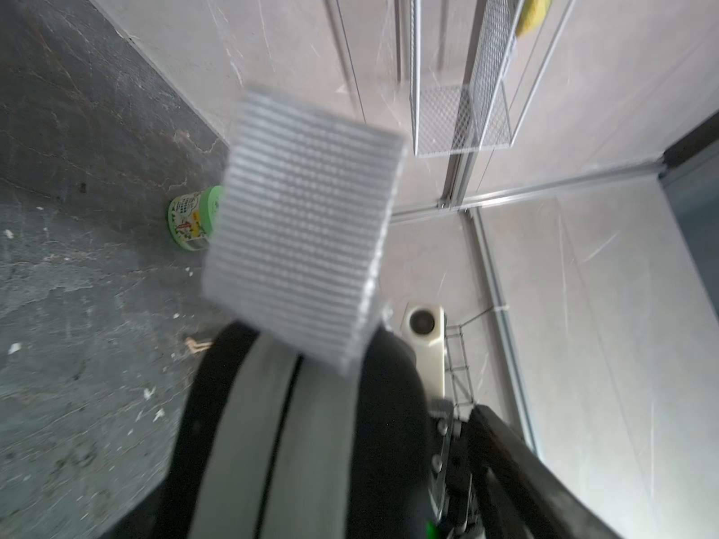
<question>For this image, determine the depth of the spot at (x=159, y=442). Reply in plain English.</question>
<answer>That's 29.1 cm.</answer>
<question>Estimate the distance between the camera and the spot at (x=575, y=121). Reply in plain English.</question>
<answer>That's 58.2 cm.</answer>
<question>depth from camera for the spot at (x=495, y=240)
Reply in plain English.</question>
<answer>Looks like 82.1 cm.</answer>
